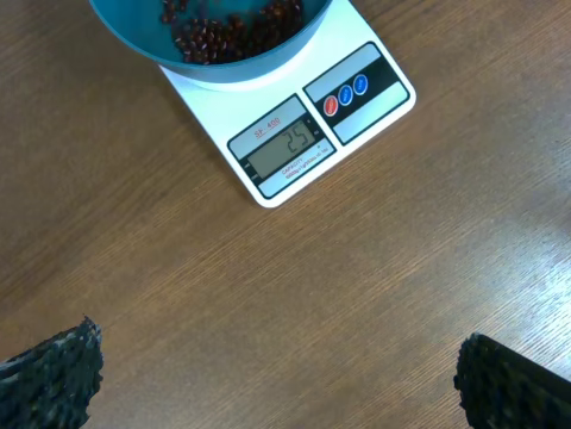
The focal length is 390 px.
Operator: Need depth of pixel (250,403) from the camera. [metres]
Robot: 0.302 m.
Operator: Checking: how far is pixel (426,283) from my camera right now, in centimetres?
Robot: 30.5 cm.
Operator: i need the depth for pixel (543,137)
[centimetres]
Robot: 31.3 cm.
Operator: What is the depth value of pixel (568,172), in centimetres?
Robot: 30.9 cm.
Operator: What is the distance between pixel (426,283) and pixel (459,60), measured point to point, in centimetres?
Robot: 18.7 cm.
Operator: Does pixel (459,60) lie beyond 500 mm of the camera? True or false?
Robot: False.
